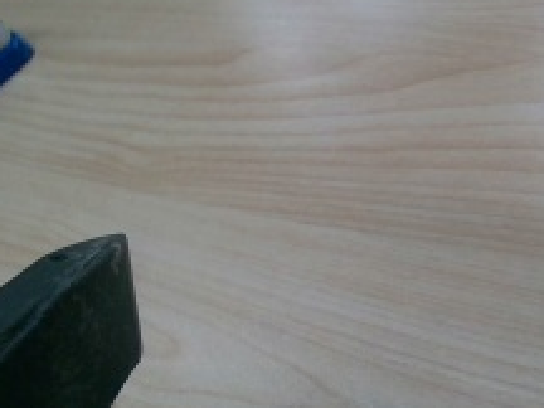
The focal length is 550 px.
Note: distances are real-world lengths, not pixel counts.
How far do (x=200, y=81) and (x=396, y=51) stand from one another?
8.2 centimetres

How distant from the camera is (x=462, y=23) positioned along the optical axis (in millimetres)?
210

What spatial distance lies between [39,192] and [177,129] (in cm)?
5.4

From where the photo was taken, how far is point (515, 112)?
0.551 feet

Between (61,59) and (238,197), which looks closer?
(238,197)

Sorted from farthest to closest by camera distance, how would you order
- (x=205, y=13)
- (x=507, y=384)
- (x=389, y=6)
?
(x=205, y=13) > (x=389, y=6) > (x=507, y=384)

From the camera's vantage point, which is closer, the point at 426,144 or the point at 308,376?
the point at 308,376

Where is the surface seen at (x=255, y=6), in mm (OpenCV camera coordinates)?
(-7, -94, 268)

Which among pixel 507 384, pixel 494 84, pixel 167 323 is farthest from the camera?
pixel 494 84

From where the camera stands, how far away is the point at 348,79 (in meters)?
0.207

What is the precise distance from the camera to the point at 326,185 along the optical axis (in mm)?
171

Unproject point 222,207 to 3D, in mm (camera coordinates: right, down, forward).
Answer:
(-15, 1, 179)

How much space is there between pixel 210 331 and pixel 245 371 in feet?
0.055

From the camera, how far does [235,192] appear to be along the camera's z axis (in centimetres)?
18.2

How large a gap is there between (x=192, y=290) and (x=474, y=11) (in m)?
0.156

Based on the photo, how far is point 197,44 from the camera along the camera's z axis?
25.8cm

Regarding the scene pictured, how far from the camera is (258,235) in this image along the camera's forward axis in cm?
16.6

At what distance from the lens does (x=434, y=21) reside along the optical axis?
21.7 centimetres

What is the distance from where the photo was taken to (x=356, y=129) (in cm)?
18.5

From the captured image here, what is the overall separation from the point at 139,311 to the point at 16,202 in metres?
0.083

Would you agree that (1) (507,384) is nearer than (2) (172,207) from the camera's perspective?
Yes

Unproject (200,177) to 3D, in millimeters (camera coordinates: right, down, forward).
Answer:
(-23, -9, 192)

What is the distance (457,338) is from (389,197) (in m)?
0.050
